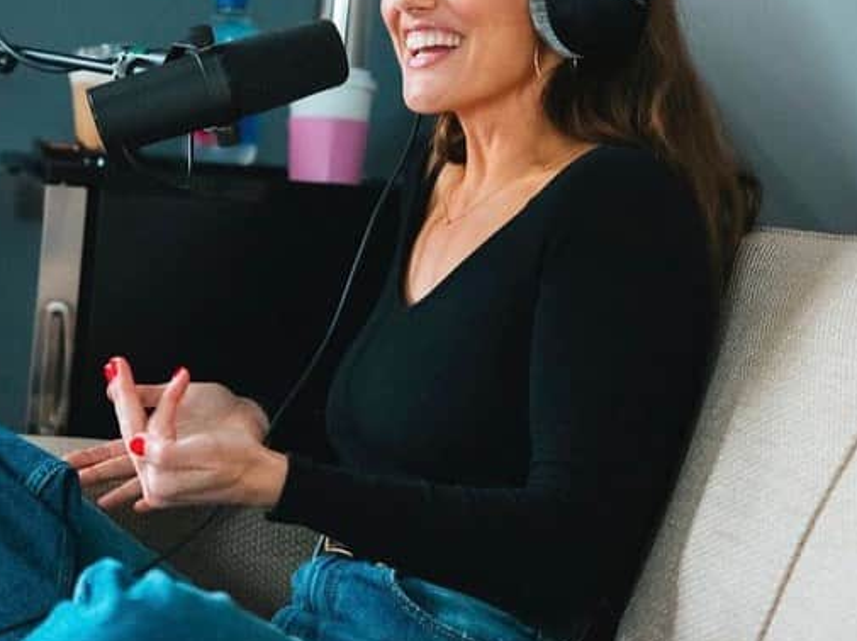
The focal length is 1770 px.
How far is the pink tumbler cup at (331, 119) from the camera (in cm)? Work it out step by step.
Edge pixels: (353, 68), (353, 184)
Real size ≈ 13.3 cm
Size in pixels = 184 - 68 = 116 px
Distance from the camera = focal length · real size / size in pixels = 1770 · 13.3 / 116 = 202.9 cm
